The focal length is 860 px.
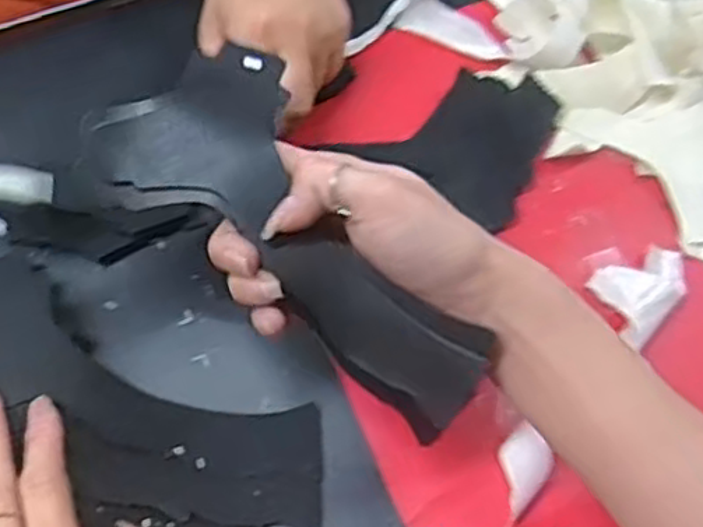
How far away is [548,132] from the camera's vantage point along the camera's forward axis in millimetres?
493

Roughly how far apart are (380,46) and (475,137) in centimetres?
8.4

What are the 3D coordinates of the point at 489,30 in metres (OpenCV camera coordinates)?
(0.083, -0.141, 0.525)

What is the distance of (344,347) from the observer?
369 mm

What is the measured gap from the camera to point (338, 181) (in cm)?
33.6

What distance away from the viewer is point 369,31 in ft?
1.712

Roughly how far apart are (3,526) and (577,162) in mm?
346

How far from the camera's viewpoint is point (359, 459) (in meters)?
0.414

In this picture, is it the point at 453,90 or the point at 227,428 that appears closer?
the point at 227,428

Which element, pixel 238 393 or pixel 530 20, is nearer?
pixel 238 393

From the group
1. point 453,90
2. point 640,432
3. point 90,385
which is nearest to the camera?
point 640,432

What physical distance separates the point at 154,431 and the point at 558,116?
0.937ft

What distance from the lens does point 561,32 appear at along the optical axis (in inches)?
19.77

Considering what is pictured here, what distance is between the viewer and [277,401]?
1.372 ft

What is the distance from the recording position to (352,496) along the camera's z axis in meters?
0.406

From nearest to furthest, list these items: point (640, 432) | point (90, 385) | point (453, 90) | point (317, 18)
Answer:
point (640, 432) < point (90, 385) < point (317, 18) < point (453, 90)

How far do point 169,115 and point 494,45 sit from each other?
0.235 metres

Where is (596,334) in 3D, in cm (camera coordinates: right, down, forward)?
(9.8, 2.9, 35.2)

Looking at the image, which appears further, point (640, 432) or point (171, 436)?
point (171, 436)

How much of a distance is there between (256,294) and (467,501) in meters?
0.147

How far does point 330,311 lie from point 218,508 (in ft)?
0.354

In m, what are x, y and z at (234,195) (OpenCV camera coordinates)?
(-0.049, -0.029, 0.358)

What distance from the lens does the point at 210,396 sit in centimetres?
41.7
